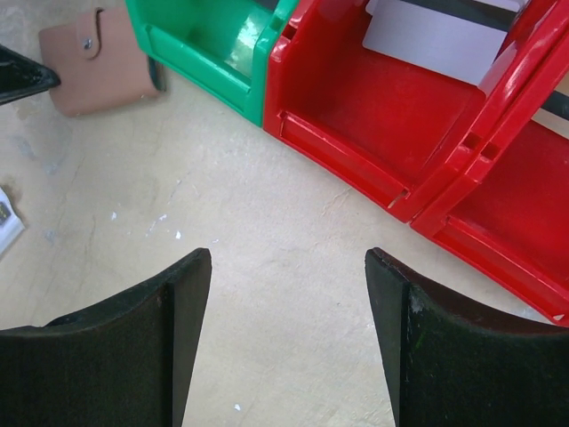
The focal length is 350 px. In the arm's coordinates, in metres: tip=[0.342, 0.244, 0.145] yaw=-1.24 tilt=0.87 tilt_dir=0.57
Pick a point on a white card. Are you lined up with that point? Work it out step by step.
White card: pixel (431, 41)
Where the gripper would land if it went straight down: (335, 229)
Gap right in the image ≈ 0.068 m
Gap up in the image ≈ 0.130 m
Image right, in the arm's axes = (cos(yaw), sin(yaw)) = (cos(-1.24), sin(-1.24)) = (0.325, -0.946)
Image up, in the arm's axes = (-sin(yaw), cos(yaw)) = (0.946, 0.325)
Move = gap right × image right + gap up × image up = 0.068 × (0.325, -0.946) + 0.130 × (0.946, 0.325) = (0.145, -0.022) m
Goal = tip + move = (0.342, 0.244) + (0.145, -0.022) = (0.487, 0.222) m
Distance to move = √(0.145² + (-0.022)²) = 0.147 m
Lined up (within 0.02 m)? 0.147 ≥ 0.02, so no
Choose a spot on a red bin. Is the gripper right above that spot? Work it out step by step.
Red bin: pixel (373, 116)
Where the gripper would land if it went straight down: (335, 229)
Gap right in the image ≈ 0.029 m
Gap up in the image ≈ 0.084 m
Image right, in the arm's axes = (cos(yaw), sin(yaw)) = (cos(-1.24), sin(-1.24)) = (0.325, -0.946)
Image up, in the arm's axes = (-sin(yaw), cos(yaw)) = (0.946, 0.325)
Move = gap right × image right + gap up × image up = 0.029 × (0.325, -0.946) + 0.084 × (0.946, 0.325) = (0.089, 0.000) m
Goal = tip + move = (0.342, 0.244) + (0.089, 0.000) = (0.431, 0.244) m
Distance to move = √(0.089² + 0.000²) = 0.089 m
Lined up (within 0.02 m)? 0.089 ≥ 0.02, so no
